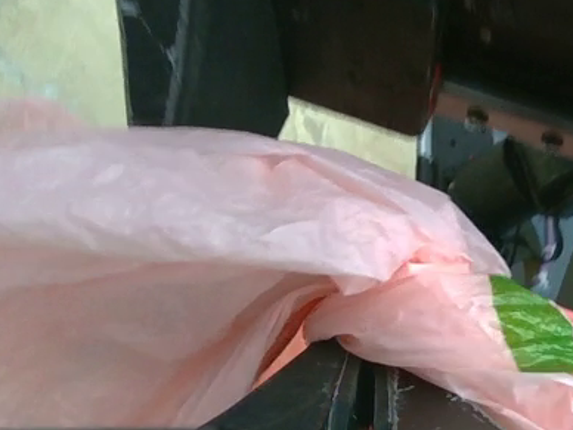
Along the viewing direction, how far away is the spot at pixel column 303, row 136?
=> 42.5 centimetres from the camera.
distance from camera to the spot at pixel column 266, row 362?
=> 12.4 centimetres, roughly.
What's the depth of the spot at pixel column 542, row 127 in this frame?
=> Its depth is about 14.1 centimetres.
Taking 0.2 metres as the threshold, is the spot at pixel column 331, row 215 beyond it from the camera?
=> No.
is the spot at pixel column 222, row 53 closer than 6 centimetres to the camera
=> No.
